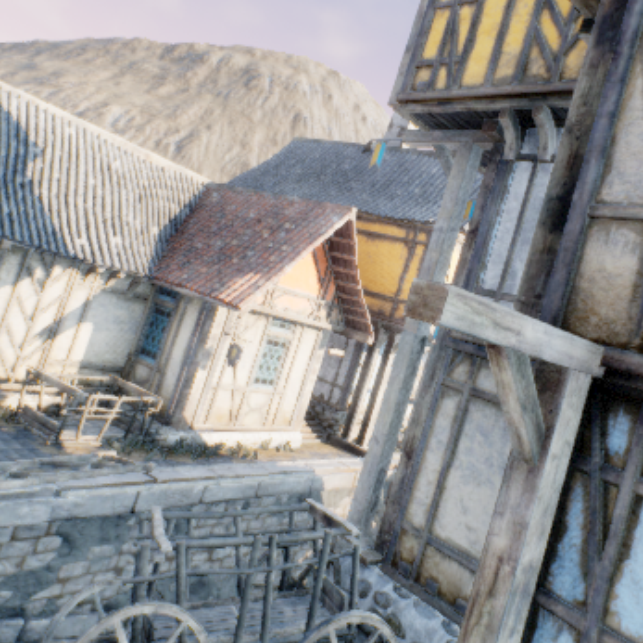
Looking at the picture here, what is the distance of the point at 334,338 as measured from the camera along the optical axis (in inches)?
754

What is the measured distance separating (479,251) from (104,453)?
8.27m

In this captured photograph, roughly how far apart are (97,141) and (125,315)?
4.33 metres

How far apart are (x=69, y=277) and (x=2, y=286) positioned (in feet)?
4.13

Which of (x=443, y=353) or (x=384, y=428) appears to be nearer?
(x=443, y=353)

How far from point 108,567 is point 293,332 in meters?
6.69

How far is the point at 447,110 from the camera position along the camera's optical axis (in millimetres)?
7679

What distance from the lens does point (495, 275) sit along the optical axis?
7.09m

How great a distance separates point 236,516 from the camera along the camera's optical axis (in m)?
7.07

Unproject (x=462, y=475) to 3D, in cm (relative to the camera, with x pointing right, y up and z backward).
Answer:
(168, -179, -690)

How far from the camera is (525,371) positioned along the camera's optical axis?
318 centimetres

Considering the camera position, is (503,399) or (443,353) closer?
(503,399)

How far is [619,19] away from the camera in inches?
155

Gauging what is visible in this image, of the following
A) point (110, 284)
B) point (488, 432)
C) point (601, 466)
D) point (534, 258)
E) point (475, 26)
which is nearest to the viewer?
point (601, 466)

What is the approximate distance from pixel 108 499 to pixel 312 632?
19.1ft

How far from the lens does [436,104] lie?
7.73 metres

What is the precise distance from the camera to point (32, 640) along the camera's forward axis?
1023 centimetres

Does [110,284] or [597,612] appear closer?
[597,612]

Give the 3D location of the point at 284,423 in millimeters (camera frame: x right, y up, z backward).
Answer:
(-847, -2663, -16431)

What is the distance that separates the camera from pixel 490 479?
6.62 meters

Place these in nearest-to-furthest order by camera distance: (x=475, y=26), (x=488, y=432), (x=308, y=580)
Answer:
(x=488, y=432)
(x=475, y=26)
(x=308, y=580)

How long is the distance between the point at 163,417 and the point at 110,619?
8965 millimetres

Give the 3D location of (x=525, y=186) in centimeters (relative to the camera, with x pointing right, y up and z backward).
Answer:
(257, 170, -702)
